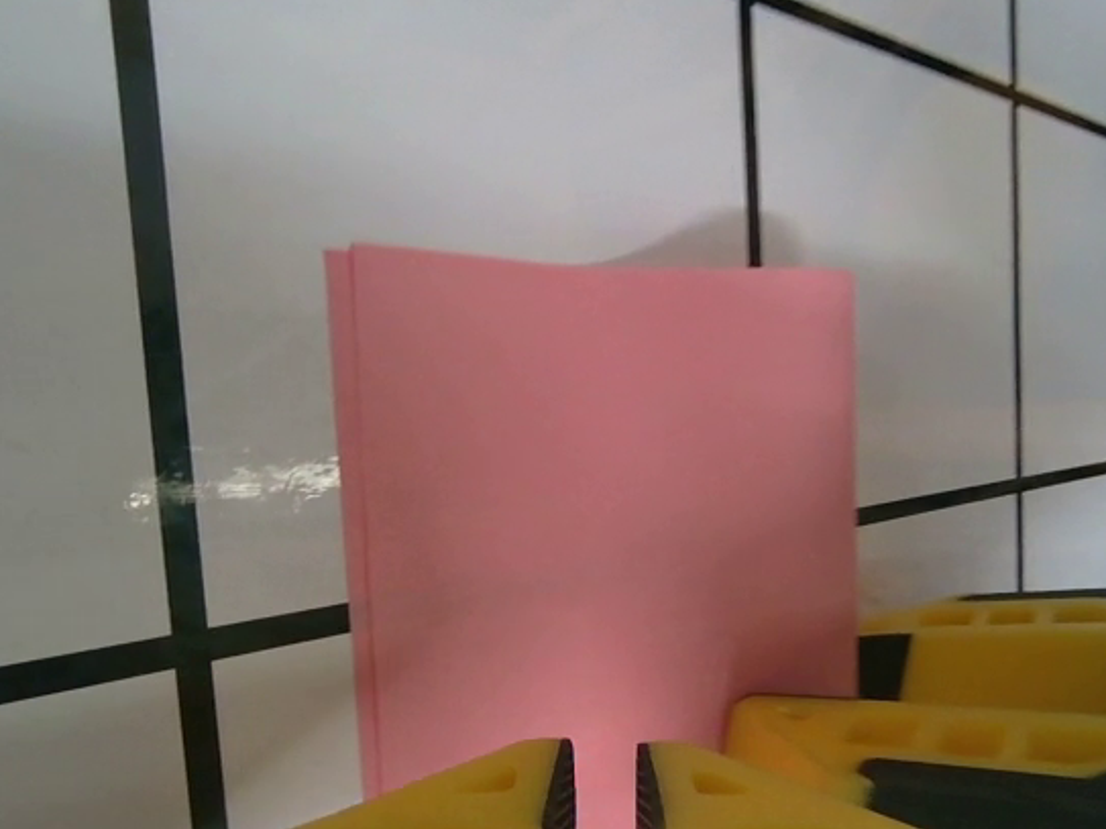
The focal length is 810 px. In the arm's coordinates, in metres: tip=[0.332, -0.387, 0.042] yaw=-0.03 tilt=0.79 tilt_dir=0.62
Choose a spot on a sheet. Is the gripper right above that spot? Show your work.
Sheet: pixel (599, 581)
Spot straight below the gripper: (477, 716)
Error right in the image ≈ 0.021 m
Error up in the image ≈ 0.018 m
Image right, in the arm's axes = (cos(yaw), sin(yaw)) = (cos(-0.03), sin(-0.03)) = (1.000, -0.030)
Image up, in the arm's axes = (-sin(yaw), cos(yaw)) = (0.030, 1.000)
Move = error right × image right + error up × image up = 0.021 × (1.000, -0.030) + 0.018 × (0.030, 1.000) = (0.022, 0.017) m
Goal = tip + move = (0.332, -0.387) + (0.022, 0.017) = (0.354, -0.370) m
Length of the move = √(0.022² + 0.017²) = 0.028 m
Lined up (within 0.02 m)? 0.028 ≥ 0.02, so no
